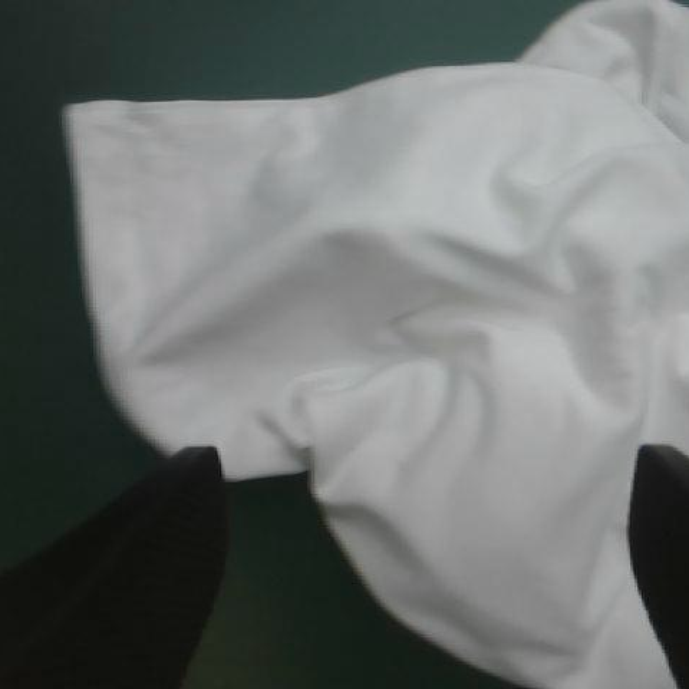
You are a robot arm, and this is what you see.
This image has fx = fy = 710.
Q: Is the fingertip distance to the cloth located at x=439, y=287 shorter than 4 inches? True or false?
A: false
